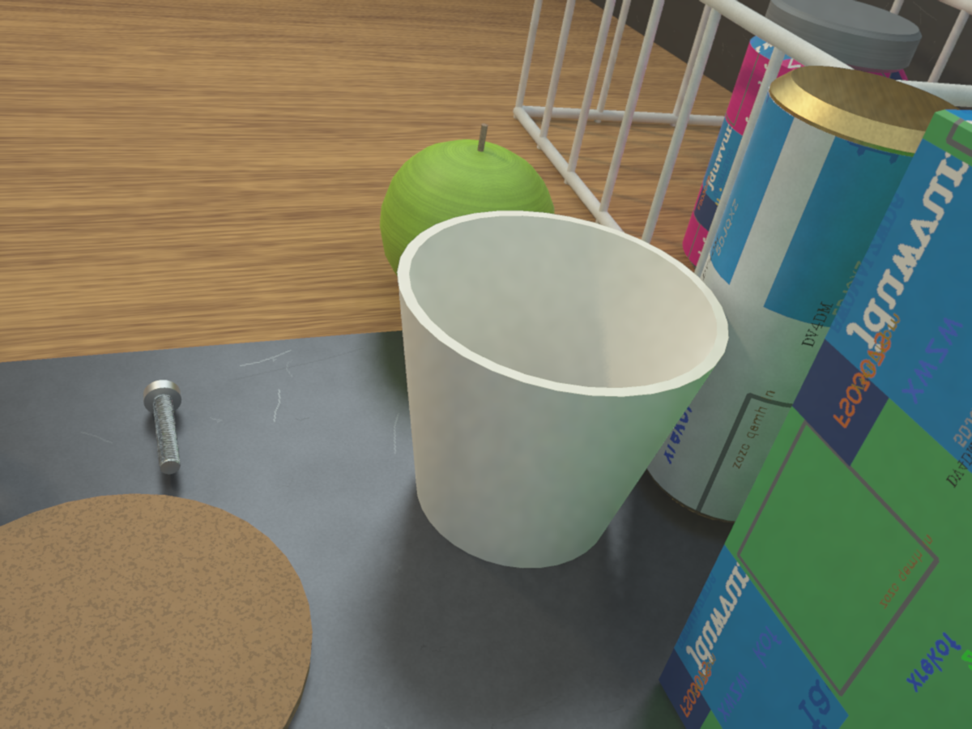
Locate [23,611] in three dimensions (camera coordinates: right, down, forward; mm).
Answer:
(-113, 60, 207)

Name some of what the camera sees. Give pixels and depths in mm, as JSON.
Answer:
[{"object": "bolt", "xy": [163, 411], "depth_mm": 264}, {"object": "can", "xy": [788, 265], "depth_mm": 220}]

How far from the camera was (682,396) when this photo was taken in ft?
0.679

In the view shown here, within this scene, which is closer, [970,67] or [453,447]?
[453,447]

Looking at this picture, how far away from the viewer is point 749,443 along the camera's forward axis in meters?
0.252

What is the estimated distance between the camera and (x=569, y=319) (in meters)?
0.274

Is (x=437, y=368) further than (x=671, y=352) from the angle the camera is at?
No

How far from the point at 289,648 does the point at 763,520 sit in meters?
0.118

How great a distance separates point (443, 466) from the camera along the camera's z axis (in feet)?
0.756

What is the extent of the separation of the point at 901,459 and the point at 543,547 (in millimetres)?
116

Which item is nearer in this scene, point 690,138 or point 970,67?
point 970,67

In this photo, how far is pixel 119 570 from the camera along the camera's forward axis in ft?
0.723

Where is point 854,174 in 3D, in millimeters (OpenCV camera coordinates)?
(88, -45, 203)

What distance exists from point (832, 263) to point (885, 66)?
0.542 feet

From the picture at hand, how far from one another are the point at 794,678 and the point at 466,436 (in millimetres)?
92

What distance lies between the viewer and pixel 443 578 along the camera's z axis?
9.46 inches

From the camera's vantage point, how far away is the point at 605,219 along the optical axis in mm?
428

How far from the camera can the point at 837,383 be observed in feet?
0.514
